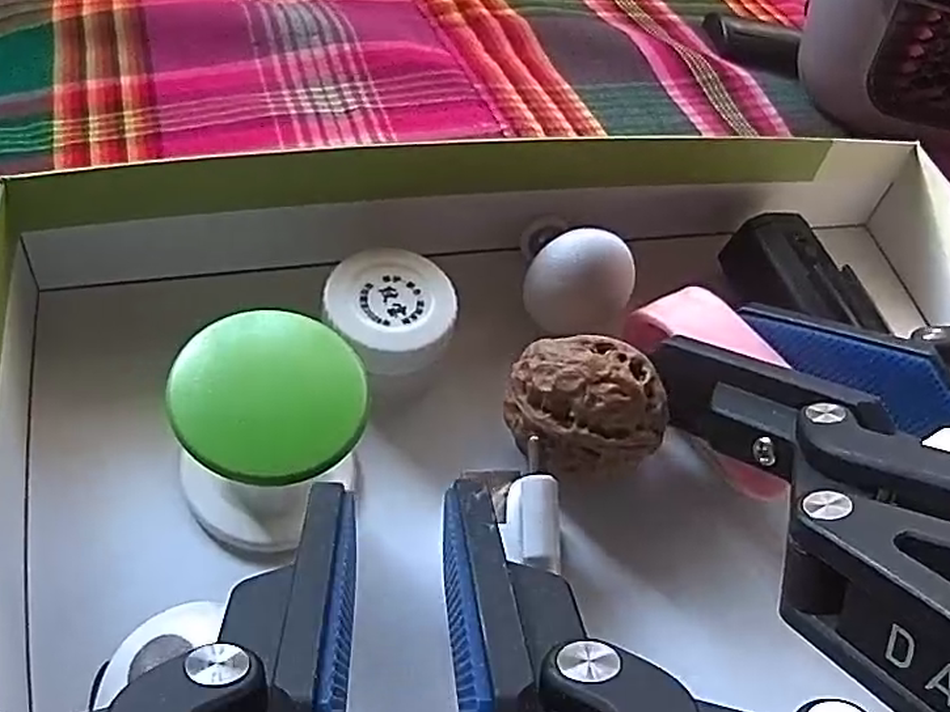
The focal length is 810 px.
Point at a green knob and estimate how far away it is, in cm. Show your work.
Position in the image: (267, 394)
Endpoints: (165, 397), (367, 397)
Apparent size = 367 - 165 = 202 px
Real size: about 3.3 cm
Depth = focal length * real size / apparent size = 810 * 3.3 / 202 = 13.2 cm
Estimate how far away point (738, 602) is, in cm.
14.4
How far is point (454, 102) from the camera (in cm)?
23.5
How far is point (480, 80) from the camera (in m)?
0.243
